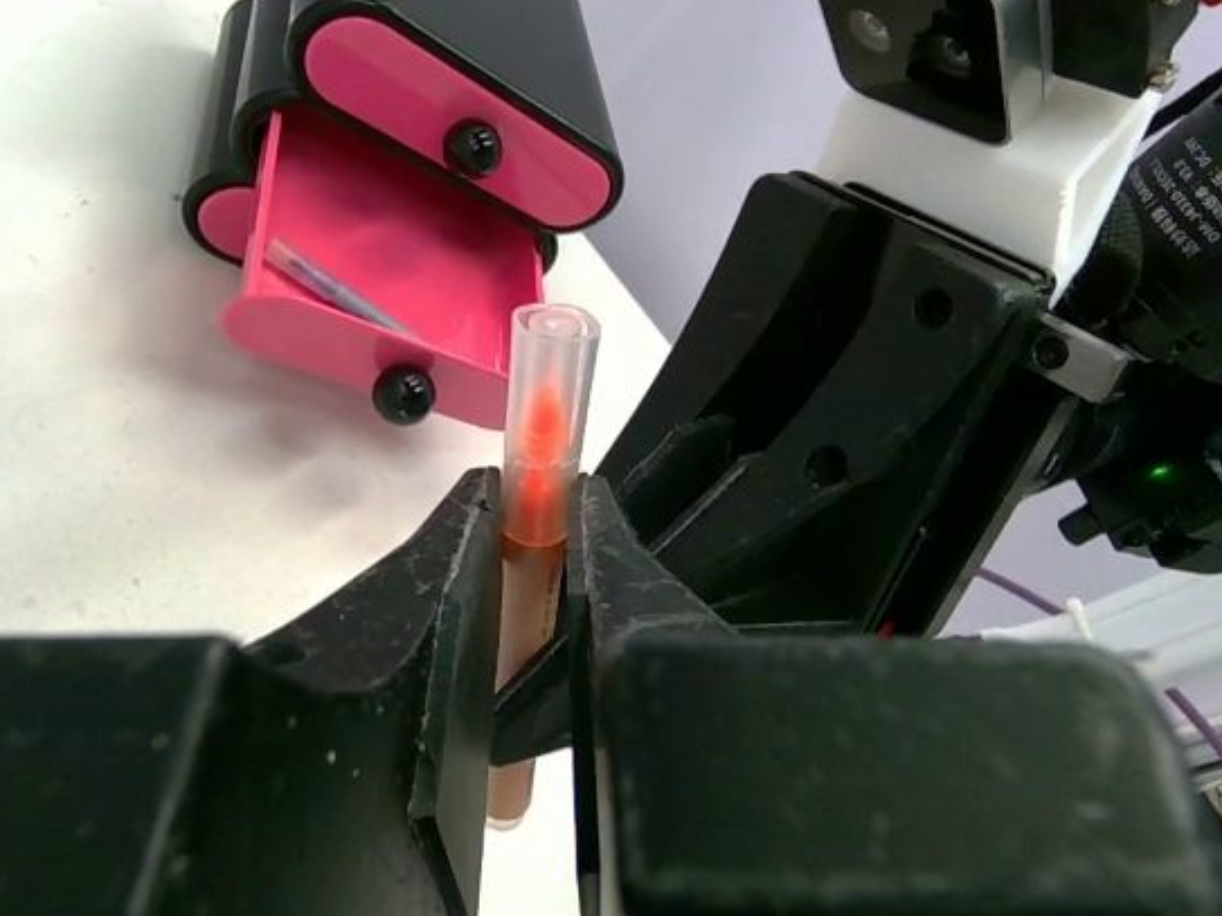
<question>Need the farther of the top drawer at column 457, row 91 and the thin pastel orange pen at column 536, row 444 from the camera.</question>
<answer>the top drawer</answer>
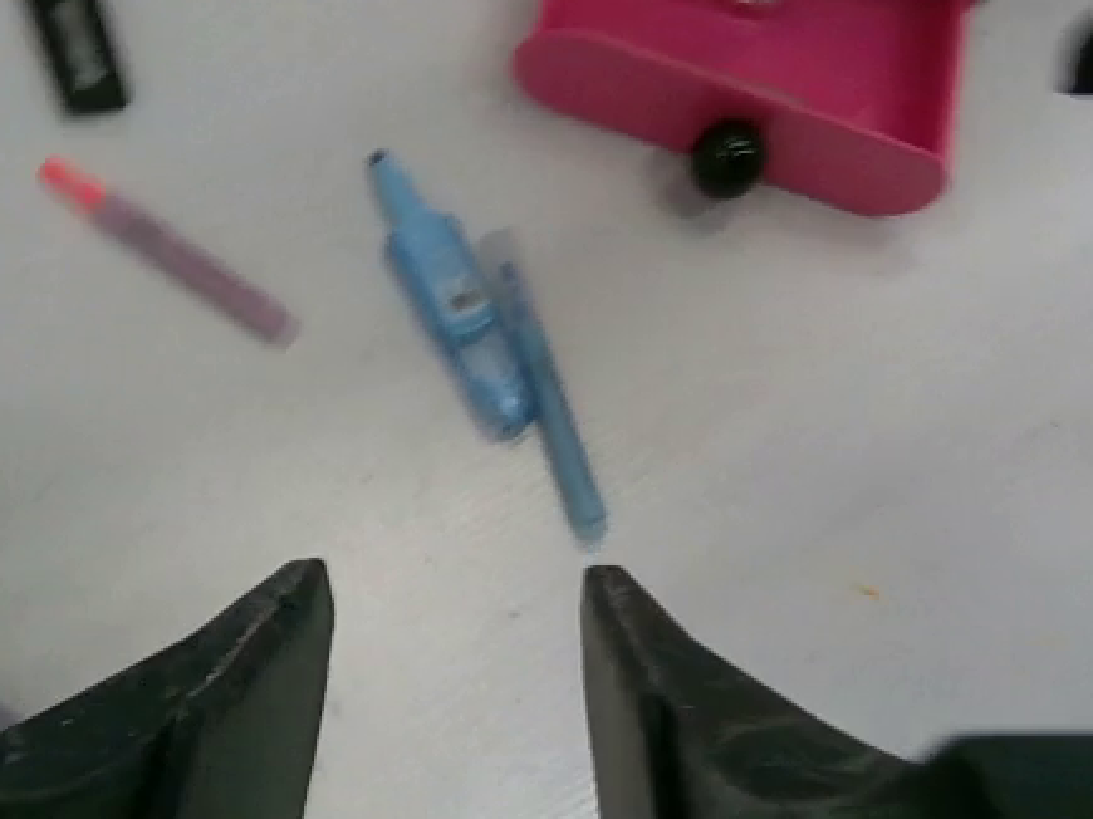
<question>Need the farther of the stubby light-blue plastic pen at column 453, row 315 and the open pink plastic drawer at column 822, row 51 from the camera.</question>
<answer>the open pink plastic drawer</answer>
